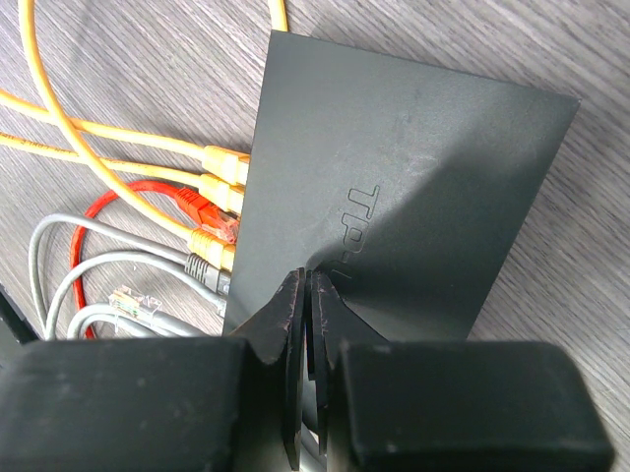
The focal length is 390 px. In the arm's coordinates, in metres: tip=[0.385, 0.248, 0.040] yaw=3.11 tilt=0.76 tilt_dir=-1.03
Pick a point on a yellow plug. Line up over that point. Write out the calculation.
Yellow plug: pixel (228, 164)
Where the gripper would land: (312, 280)
Gap right in the picture ≈ -0.044 m
Gap up in the picture ≈ 0.042 m
Picture right, in the arm's axes = (cos(yaw), sin(yaw)) = (cos(3.11), sin(3.11)) = (-1.000, 0.032)
Picture up, in the arm's axes = (-sin(yaw), cos(yaw)) = (-0.032, -1.000)
Move = gap right × picture right + gap up × picture up = -0.044 × (-1.000, 0.032) + 0.042 × (-0.032, -1.000) = (0.043, -0.043) m
Target = tip + move = (0.385, 0.248) + (0.043, -0.043) = (0.428, 0.205) m
Length of the move = √(0.043² + (-0.043)²) = 0.061 m
Lined up already (within 0.02 m)? 0.061 ≥ 0.02, so no
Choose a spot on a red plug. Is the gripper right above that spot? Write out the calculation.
Red plug: pixel (195, 206)
Where the gripper would land: (312, 280)
Gap right in the picture ≈ -0.071 m
Gap up in the picture ≈ 0.021 m
Picture right, in the arm's axes = (cos(yaw), sin(yaw)) = (cos(3.11), sin(3.11)) = (-1.000, 0.032)
Picture up, in the arm's axes = (-sin(yaw), cos(yaw)) = (-0.032, -1.000)
Move = gap right × picture right + gap up × picture up = -0.071 × (-1.000, 0.032) + 0.021 × (-0.032, -1.000) = (0.070, -0.023) m
Target = tip + move = (0.385, 0.248) + (0.070, -0.023) = (0.455, 0.225) m
Length of the move = √(0.070² + (-0.023)²) = 0.074 m
Lined up (within 0.02 m)? 0.074 ≥ 0.02, so no
